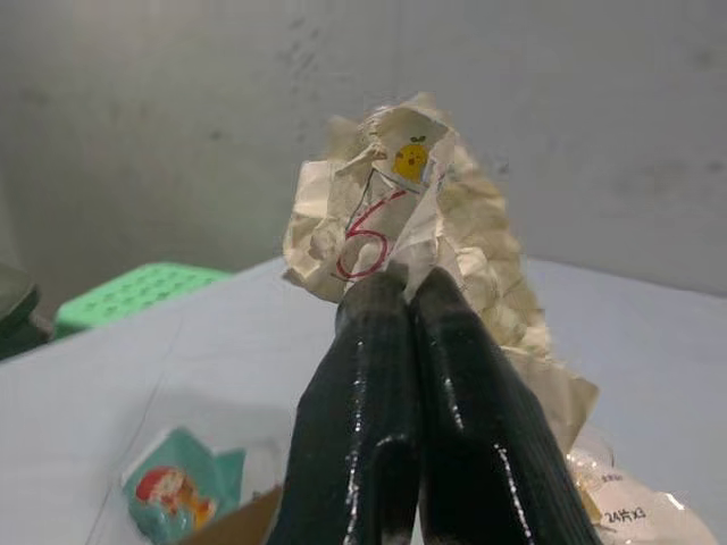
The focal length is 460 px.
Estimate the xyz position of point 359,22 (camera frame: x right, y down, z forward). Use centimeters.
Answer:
(-0.7, -41.4, 78.9)

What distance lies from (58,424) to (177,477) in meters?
0.11

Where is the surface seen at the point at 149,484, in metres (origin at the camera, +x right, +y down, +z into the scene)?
(-0.111, 0.113, 0.238)

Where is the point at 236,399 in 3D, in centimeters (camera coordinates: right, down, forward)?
(-9.1, 9.7, 33.4)

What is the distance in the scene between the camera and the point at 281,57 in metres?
0.83

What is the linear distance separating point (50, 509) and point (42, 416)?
0.09m

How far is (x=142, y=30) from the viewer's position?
37.43 inches

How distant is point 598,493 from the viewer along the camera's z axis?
0.23 meters

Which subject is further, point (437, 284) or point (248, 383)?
point (248, 383)

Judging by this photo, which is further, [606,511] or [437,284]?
[606,511]

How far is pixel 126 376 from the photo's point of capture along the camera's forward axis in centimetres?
35.3

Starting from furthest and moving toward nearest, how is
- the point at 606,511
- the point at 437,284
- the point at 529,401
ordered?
the point at 606,511 → the point at 437,284 → the point at 529,401

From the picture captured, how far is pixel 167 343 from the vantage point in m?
0.40

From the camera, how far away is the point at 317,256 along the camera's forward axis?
134 mm

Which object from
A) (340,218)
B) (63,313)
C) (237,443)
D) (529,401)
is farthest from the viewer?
(63,313)

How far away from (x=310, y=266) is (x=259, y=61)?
82.8 centimetres

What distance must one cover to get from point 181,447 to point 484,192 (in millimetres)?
226

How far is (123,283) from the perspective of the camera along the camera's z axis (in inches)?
34.08

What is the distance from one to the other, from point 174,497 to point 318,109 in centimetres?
71.6

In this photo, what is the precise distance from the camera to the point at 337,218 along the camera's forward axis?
13.6 centimetres

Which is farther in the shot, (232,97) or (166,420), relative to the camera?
(232,97)

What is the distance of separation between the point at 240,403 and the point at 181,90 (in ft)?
2.67

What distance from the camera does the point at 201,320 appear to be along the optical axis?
445 millimetres
